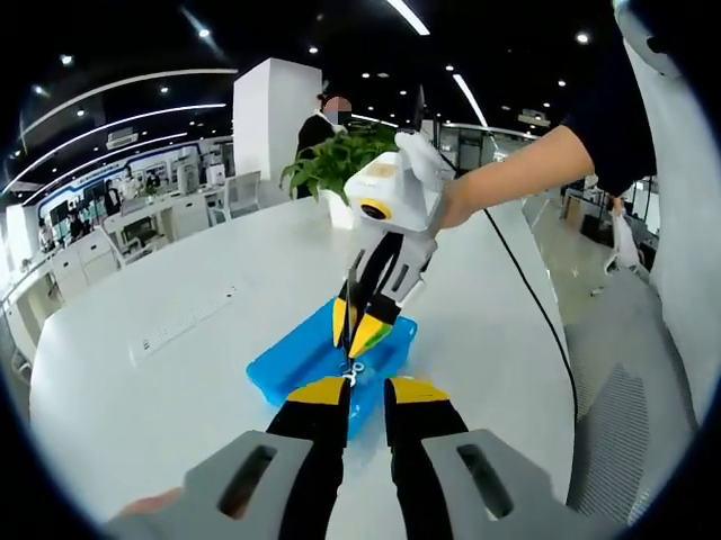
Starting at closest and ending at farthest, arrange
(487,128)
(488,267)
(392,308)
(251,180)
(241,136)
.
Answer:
(392,308)
(488,267)
(251,180)
(241,136)
(487,128)

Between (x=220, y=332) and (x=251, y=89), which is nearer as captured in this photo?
(x=220, y=332)

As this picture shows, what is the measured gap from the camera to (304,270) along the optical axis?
1.659 ft

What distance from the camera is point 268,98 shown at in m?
2.335

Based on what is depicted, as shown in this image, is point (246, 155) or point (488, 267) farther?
point (246, 155)

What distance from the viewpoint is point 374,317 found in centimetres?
20.9

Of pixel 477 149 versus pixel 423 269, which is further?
pixel 477 149

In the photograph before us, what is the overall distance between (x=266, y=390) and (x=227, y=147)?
6143 millimetres

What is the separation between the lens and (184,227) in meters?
1.930

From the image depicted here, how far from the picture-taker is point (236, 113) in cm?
268.2

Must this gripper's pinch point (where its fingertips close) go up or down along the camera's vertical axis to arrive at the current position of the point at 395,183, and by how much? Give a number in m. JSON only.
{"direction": "up", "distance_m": 0.121}

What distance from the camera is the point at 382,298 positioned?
0.693 ft

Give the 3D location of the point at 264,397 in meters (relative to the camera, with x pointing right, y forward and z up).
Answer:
(-0.116, 0.229, -0.146)

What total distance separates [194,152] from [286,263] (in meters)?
5.857

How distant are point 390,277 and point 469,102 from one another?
5578 millimetres

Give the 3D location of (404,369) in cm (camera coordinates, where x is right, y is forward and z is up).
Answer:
(4.9, 27.5, -12.2)

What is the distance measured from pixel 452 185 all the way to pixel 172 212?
2626mm

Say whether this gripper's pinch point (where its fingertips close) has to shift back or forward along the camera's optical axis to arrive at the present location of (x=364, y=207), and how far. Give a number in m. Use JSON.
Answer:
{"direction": "forward", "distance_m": 0.069}

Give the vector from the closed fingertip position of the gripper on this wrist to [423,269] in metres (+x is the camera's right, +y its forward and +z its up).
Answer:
(0.048, 0.094, 0.060)

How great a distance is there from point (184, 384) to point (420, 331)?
34.7 centimetres

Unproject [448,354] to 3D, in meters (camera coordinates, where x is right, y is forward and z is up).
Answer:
(0.112, 0.292, -0.112)

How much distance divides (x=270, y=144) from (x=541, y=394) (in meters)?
3.381

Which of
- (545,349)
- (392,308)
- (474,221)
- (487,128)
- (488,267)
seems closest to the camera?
(392,308)

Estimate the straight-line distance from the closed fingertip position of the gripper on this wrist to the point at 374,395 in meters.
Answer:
0.113

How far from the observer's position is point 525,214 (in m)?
1.060

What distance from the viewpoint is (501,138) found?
4.387 m

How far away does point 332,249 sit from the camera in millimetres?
614
